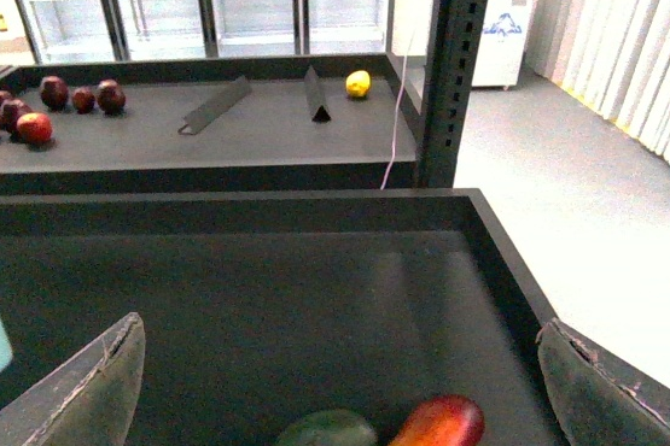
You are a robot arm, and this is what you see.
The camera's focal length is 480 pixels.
Question: Looking through the wrist camera, on which side of the gripper would you find the oval red-orange fruit at (435, 444): left or right?
Answer: Right

Question: Facing the camera, which way do I nudge the oval red-orange fruit at (435, 444) so it gets nearer the green fruit at (330, 440), my left or right?
Answer: Right

